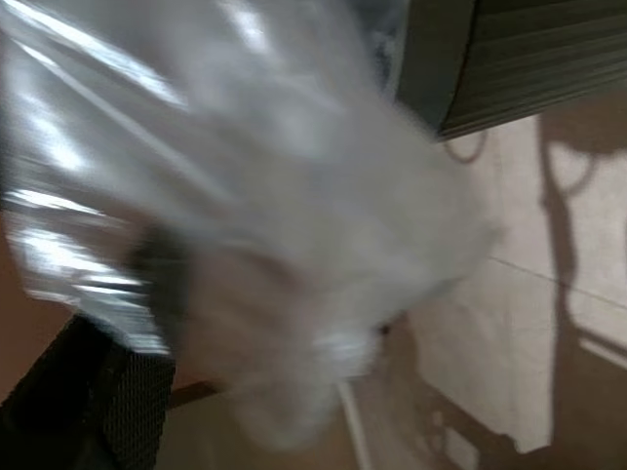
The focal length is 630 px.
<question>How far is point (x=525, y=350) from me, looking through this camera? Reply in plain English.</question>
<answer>It's about 650 mm away.</answer>
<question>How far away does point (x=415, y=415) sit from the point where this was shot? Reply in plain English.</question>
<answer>The depth is 996 mm.</answer>
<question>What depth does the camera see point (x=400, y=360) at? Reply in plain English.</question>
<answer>Roughly 992 mm from the viewpoint.</answer>
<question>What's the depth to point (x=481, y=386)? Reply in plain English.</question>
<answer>Close to 766 mm.</answer>
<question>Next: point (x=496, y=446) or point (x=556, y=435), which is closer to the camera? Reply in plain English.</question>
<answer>Point (x=556, y=435) is the nearer one.</answer>
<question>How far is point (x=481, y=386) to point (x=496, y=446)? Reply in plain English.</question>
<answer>approx 79 mm</answer>
